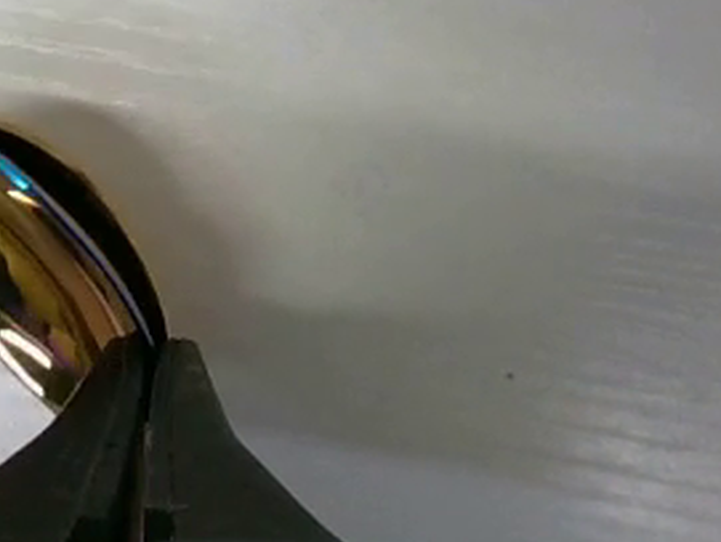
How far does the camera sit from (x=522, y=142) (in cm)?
15.1

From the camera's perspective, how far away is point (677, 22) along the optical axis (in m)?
0.15

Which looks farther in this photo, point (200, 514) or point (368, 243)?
point (368, 243)

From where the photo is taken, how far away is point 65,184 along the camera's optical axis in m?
0.14

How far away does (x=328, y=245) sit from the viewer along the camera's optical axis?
0.15m

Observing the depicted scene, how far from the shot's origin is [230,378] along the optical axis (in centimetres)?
16.2

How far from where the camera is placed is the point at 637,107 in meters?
0.15

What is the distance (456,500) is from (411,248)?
0.04m

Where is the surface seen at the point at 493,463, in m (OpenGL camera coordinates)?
(0.020, -0.029, -0.166)

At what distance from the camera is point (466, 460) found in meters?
0.17

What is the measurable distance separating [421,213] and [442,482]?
0.04m

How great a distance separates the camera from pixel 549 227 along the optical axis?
15.5cm

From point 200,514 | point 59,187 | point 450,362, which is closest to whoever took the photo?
point 200,514

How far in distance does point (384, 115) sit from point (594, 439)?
0.193 ft

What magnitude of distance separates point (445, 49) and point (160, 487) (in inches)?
3.17

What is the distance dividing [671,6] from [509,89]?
23 millimetres

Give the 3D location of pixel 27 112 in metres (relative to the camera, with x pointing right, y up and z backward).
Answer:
(-0.049, 0.023, -0.149)

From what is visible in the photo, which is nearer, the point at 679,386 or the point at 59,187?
the point at 59,187

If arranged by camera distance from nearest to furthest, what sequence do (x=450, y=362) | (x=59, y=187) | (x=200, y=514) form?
(x=200, y=514) < (x=59, y=187) < (x=450, y=362)

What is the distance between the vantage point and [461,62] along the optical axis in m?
0.15

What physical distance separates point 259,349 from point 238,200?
0.02 metres

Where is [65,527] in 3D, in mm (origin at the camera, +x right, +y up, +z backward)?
(-23, -20, -80)
